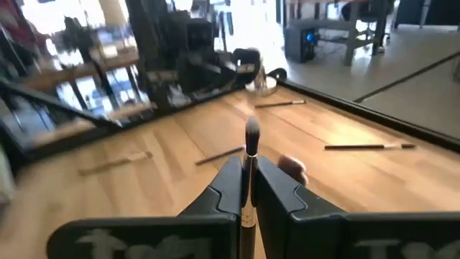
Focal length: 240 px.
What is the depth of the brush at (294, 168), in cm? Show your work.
Actual span: about 5.6 cm
Opposite edges: (279, 158), (307, 177)
Apparent span = sqrt((307 - 279)^2 + (177 - 158)^2) = 34 px
Depth = focal length * actual span / apparent span = 240 * 5.6 / 34 = 39.5 cm
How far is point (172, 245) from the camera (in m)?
0.034
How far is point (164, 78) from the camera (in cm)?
35.1
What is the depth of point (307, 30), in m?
3.283
